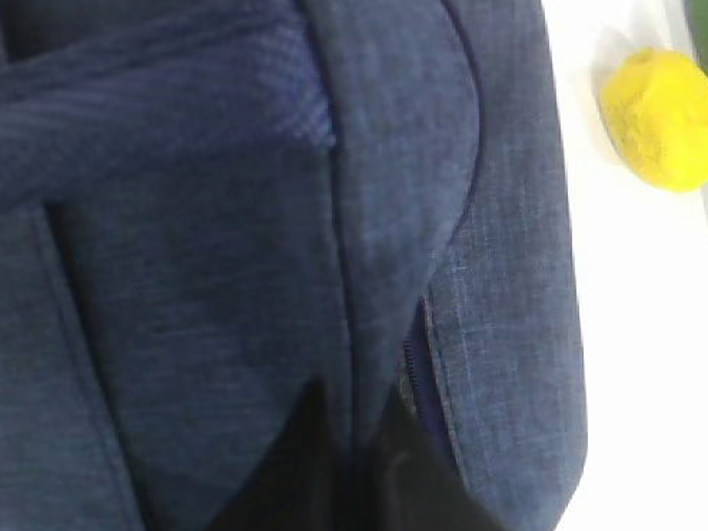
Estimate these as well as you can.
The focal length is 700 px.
So which is further, the lemon at (x=664, y=119) or pixel (x=674, y=432)?
Answer: Pixel (x=674, y=432)
For the log: distance between the lemon at (x=664, y=119) and pixel (x=602, y=427)?
Answer: About 15 centimeters
What is the distance between the camera and pixel (x=572, y=93)?
Answer: About 33 centimeters
Which one's nearer, pixel (x=698, y=498) or pixel (x=680, y=153)?
Answer: Pixel (x=680, y=153)
Depth to pixel (x=602, y=427), please.
Answer: About 35 centimeters
how far apart pixel (x=680, y=153) and pixel (x=698, y=498)
Answer: About 18 centimeters
Estimate how far pixel (x=674, y=432) lies from pixel (x=572, y=93) in the physical scene.
Answer: About 18 centimeters
Please tell me the depth of pixel (x=251, y=525) as seen from the camera.
Answer: About 8 centimeters
